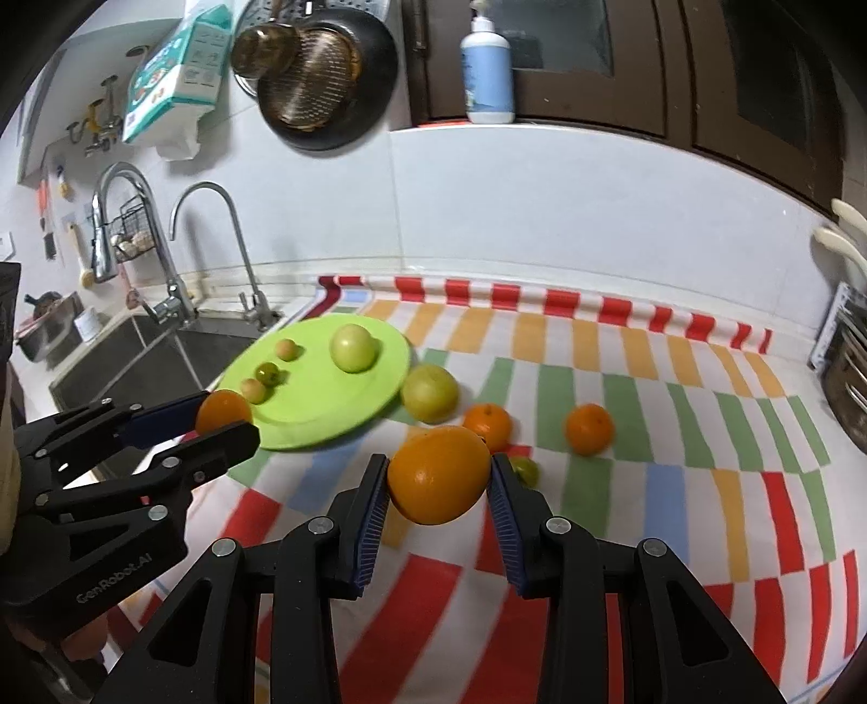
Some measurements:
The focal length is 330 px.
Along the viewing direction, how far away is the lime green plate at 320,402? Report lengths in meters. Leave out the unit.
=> 0.316
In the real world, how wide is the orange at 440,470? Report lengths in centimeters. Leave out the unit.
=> 3.5
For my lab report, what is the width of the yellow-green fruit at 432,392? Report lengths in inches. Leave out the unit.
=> 1.9
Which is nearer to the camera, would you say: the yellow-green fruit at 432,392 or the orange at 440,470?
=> orange
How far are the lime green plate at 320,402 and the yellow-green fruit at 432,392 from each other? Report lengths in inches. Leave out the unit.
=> 4.8
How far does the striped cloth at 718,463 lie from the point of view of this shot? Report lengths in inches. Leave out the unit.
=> 8.5
